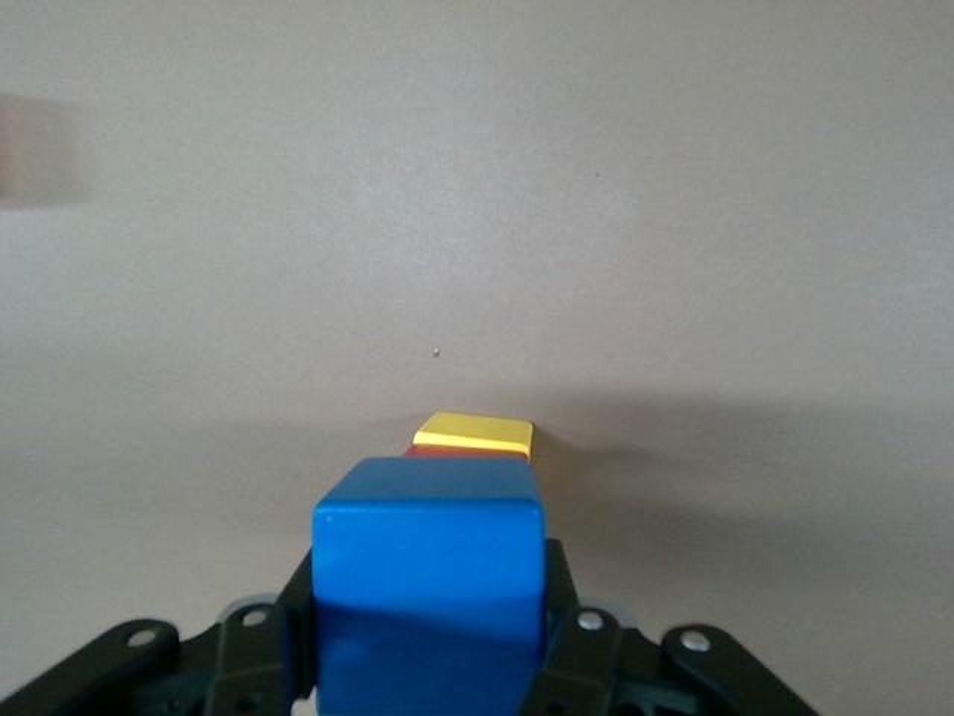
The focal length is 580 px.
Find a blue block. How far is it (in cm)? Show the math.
Location: (428, 552)
Opposite edges: (313, 586), (543, 586)
Size in the image = 543 - 313 = 230 px
Physical size ≈ 4.9 cm
Distance from the camera = focal length · physical size / size in the image = 580 · 4.9 / 230 = 12.4 cm
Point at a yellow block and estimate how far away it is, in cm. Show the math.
Location: (449, 428)
Opposite edges: (422, 426), (530, 440)
Size in the image = √((530 - 422)² + (440 - 426)²) = 109 px
Physical size ≈ 4.9 cm
Distance from the camera = focal length · physical size / size in the image = 580 · 4.9 / 109 = 26.1 cm
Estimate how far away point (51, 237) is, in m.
0.304
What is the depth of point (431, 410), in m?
0.291
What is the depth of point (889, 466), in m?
0.270
